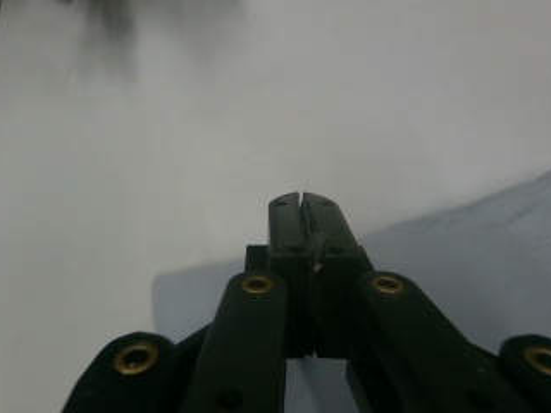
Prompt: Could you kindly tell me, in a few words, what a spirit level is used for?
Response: Checking if surfaces are level

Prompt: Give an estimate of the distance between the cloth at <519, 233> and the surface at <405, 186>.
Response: roughly 5.7 cm

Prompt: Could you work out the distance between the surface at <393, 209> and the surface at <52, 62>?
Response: roughly 24.3 cm

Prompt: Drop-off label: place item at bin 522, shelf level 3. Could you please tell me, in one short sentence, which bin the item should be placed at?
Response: The item should be placed at bin 522.

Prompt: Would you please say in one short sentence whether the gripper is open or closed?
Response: The gripper is closed.

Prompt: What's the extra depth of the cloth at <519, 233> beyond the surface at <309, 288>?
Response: roughly 9.8 cm

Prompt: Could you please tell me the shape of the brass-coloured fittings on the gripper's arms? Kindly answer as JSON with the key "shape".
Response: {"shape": "ring"}

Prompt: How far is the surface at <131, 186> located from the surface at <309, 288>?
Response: roughly 15.1 cm

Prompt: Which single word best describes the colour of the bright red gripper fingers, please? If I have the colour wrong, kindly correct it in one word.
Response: Black

